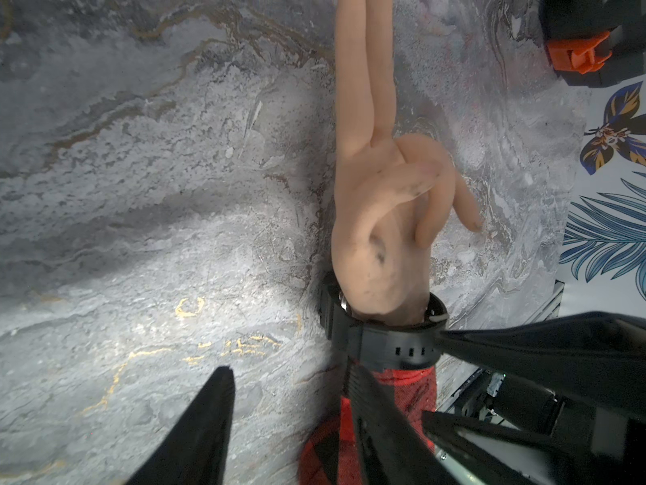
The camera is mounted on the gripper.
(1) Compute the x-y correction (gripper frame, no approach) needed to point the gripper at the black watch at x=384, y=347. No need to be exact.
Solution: 0.05 meters right, 0.04 meters down.
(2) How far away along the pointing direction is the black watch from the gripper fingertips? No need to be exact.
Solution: 0.05 meters.
